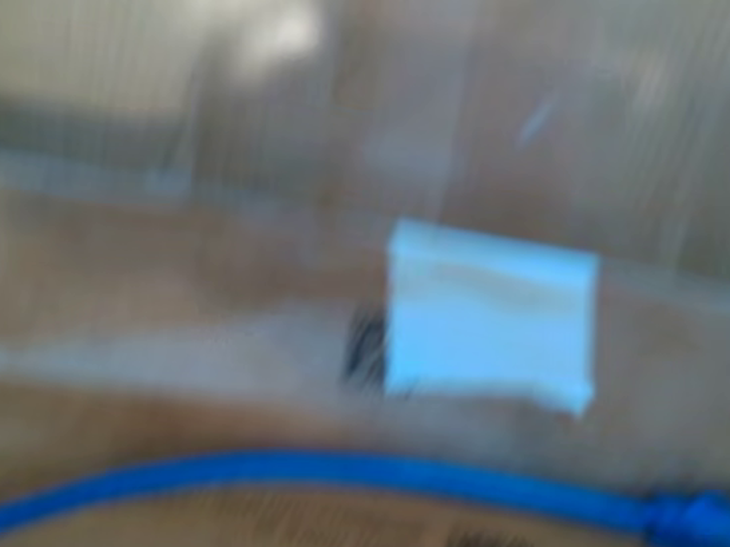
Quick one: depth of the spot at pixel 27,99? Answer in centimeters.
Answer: 27.0 centimetres
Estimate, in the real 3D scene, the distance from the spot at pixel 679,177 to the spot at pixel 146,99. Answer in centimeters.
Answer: 18.2 centimetres
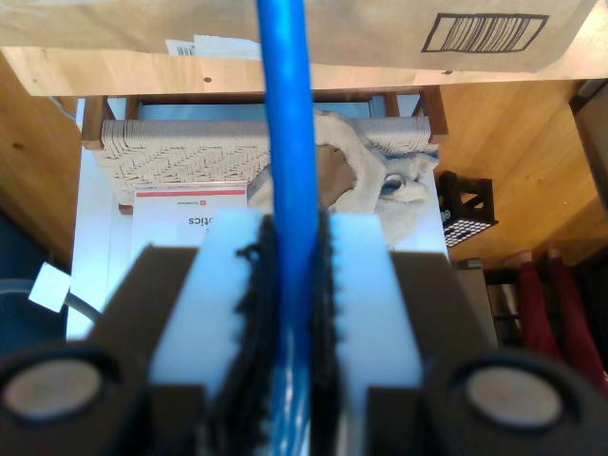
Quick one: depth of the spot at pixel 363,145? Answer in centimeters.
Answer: 148.8 centimetres
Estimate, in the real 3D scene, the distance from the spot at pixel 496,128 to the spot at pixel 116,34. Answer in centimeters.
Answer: 198.9 centimetres
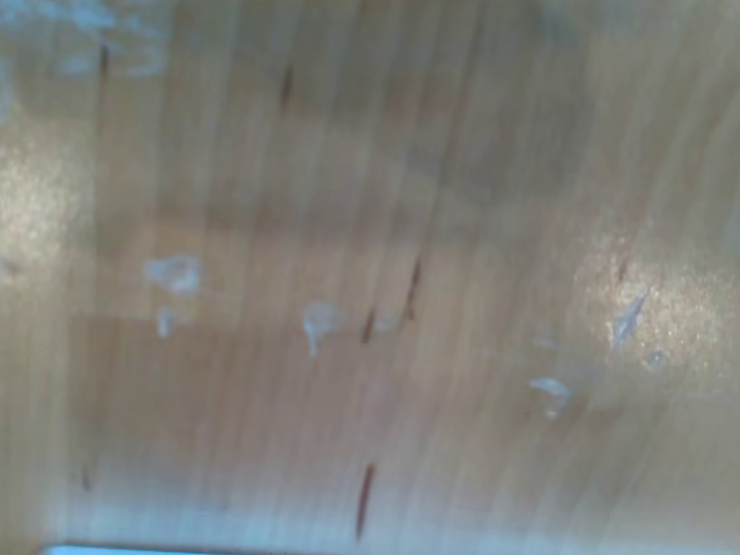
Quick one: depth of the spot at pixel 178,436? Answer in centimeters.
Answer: 13.9 centimetres
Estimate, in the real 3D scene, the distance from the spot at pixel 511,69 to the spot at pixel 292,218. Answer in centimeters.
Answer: 3.4 centimetres
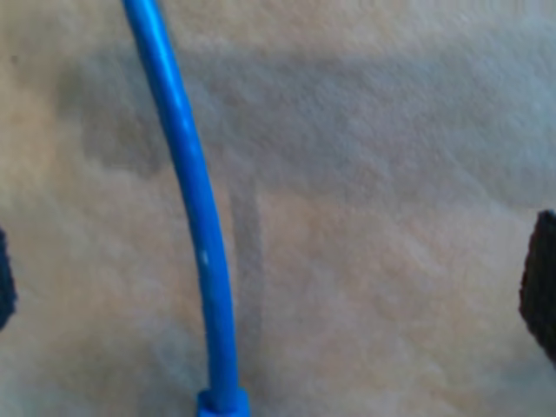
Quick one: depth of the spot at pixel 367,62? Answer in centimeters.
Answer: 11.7 centimetres
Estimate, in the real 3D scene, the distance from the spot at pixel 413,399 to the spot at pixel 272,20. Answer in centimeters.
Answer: 10.5 centimetres
